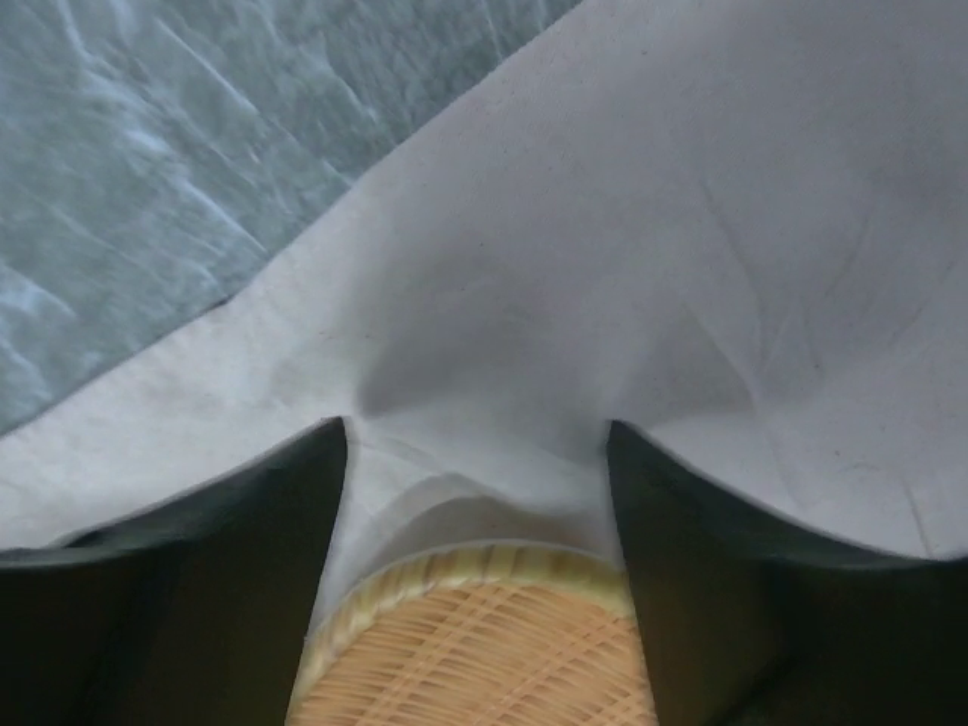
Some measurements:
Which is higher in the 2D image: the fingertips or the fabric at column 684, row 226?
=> The fabric at column 684, row 226
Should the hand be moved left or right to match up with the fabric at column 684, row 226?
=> Right
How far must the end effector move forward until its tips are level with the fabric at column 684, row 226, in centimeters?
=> Approx. 2.8 centimeters
